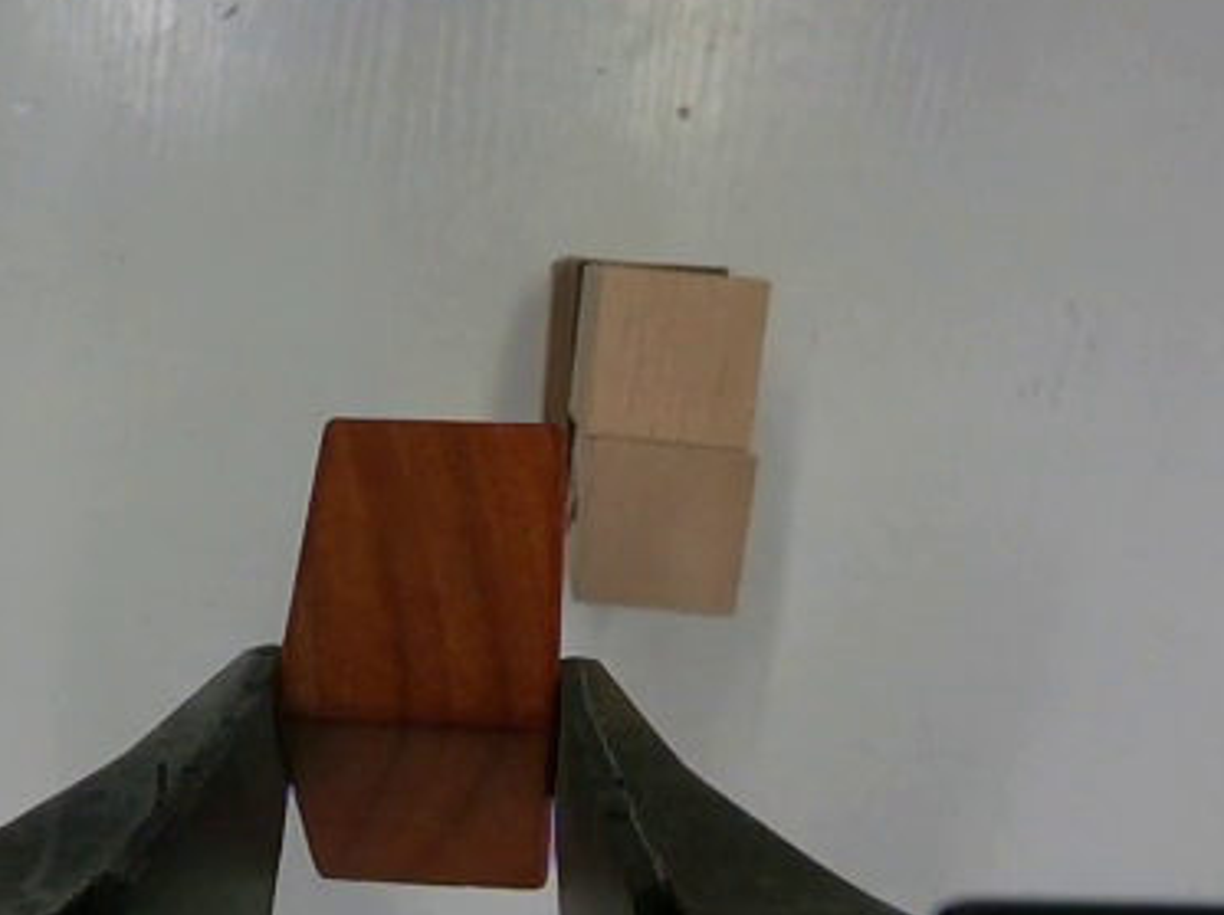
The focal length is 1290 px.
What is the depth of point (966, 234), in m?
0.318
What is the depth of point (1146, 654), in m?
0.339
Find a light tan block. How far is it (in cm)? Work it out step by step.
Location: (661, 519)
Edge pixels: (650, 608), (667, 448)
Span in the image = √((667 − 650)² + (608 − 448)²) = 161 px
Physical span ≈ 2.9 cm
Distance = focal length × physical span / span in the image = 1290 × 2.9 / 161 = 23.2 cm
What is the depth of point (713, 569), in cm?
23.1
